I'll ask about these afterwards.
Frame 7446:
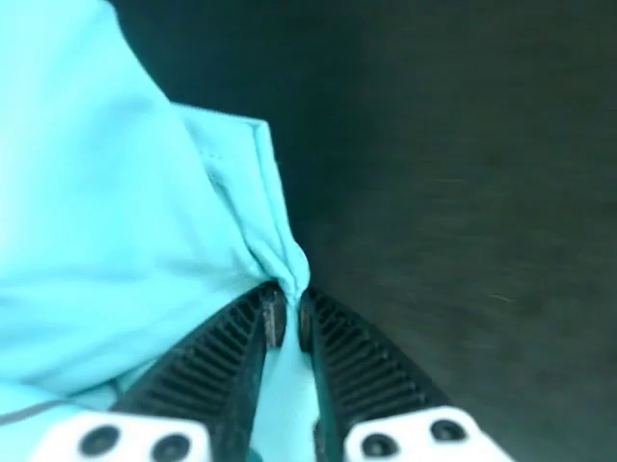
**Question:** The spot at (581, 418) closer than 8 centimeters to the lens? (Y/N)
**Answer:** N

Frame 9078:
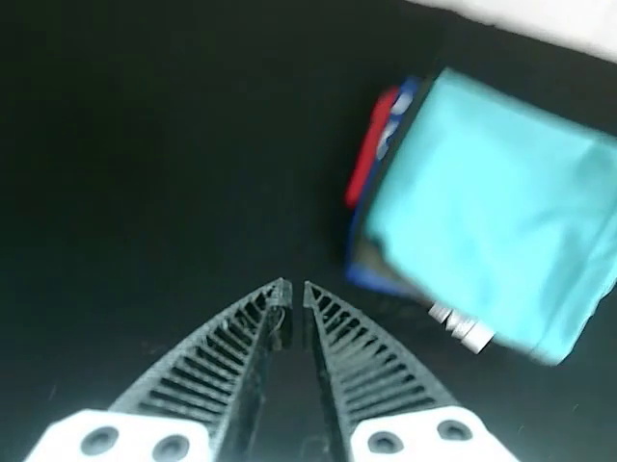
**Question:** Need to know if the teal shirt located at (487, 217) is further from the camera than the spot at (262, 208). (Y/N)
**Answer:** N

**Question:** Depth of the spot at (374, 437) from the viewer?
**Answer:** roughly 7.6 centimeters

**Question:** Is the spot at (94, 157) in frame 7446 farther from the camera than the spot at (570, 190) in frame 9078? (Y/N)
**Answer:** N

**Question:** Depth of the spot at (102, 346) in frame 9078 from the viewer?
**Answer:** roughly 31.5 centimeters

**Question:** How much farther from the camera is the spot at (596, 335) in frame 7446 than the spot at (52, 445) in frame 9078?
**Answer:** 8.2 centimeters

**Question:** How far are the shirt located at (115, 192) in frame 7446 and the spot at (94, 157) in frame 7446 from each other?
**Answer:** roughly 1.3 centimeters

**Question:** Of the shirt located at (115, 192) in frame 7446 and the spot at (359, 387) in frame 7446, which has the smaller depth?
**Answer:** the spot at (359, 387) in frame 7446

